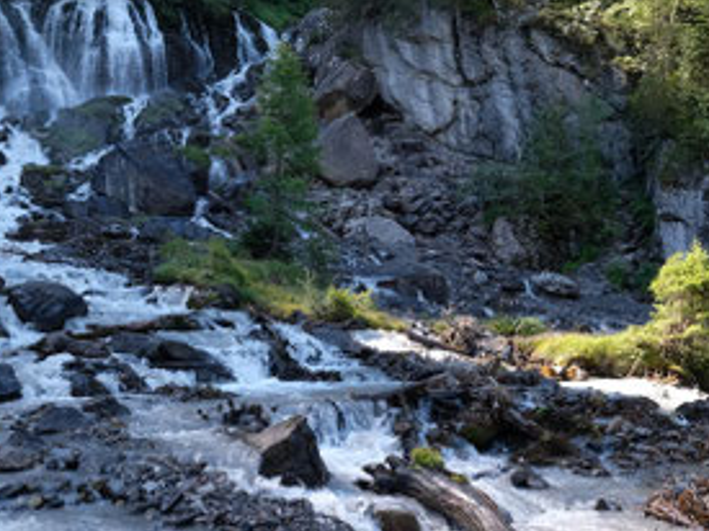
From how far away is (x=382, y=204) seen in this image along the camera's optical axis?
4789 cm

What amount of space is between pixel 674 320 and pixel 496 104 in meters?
34.0

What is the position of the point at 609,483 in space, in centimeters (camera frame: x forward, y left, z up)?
(1479, -445, -379)

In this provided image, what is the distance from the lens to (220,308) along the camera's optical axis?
25.9m

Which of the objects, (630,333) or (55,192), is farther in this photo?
(55,192)

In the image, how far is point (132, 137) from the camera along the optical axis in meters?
46.6

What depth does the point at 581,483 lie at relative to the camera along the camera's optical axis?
14777 millimetres

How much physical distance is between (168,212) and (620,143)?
93.2 ft

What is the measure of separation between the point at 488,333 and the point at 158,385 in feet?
41.5

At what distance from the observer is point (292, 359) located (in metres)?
22.2

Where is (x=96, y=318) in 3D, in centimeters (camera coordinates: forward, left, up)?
(2357, 755, -150)

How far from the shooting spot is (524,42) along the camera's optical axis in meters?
54.2

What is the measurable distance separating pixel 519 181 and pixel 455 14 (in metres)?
16.0

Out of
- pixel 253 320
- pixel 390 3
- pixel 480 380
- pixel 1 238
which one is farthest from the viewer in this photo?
pixel 390 3

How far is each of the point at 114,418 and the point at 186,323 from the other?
782cm

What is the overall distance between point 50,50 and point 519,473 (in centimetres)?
4766

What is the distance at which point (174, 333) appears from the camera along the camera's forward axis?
22.7 m

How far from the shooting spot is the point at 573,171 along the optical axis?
46.4 m

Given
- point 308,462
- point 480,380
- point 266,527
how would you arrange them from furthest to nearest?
point 480,380, point 308,462, point 266,527

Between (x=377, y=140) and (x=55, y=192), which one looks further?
(x=377, y=140)

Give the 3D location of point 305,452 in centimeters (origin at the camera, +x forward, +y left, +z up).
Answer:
(1341, 82, -300)

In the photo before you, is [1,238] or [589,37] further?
[589,37]

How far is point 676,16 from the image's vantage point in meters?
48.1
